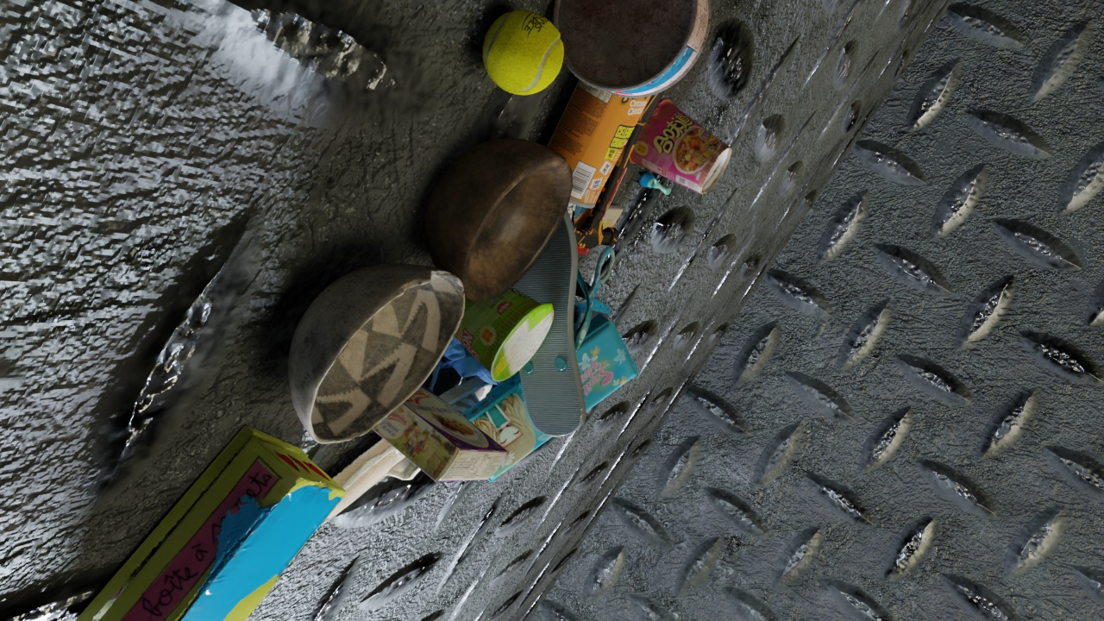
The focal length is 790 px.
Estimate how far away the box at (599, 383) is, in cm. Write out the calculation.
Edge pixels: (489, 478), (638, 369)
Physical span parallel to the image plane ≈ 22.8 cm
Span in pixels = √((638 − 489)² + (478 − 369)²) = 185 px
Distance from the camera = focal length × physical span ÷ span in pixels = 790 × 22.8 ÷ 185 = 97.4 cm
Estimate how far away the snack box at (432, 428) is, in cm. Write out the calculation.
Edge pixels: (397, 406), (487, 479)
Physical span parallel to the image plane ≈ 11.9 cm
Span in pixels = √((487 − 397)² + (479 − 406)²) = 116 px
Distance from the camera = focal length × physical span ÷ span in pixels = 790 × 11.9 ÷ 116 = 81.0 cm
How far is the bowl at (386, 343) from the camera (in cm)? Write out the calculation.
Edge pixels: (304, 428), (455, 276)
Physical span parallel to the image plane ≈ 18.6 cm
Span in pixels = √((455 − 304)² + (428 − 276)²) = 214 px
Distance from the camera = focal length × physical span ÷ span in pixels = 790 × 18.6 ÷ 214 = 68.7 cm
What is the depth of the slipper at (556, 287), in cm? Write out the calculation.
Edge pixels: (563, 214), (575, 430)
Physical span parallel to the image plane ≈ 24.3 cm
Span in pixels = √((575 − 563)² + (430 − 214)²) = 216 px
Distance from the camera = focal length × physical span ÷ span in pixels = 790 × 24.3 ÷ 216 = 88.9 cm
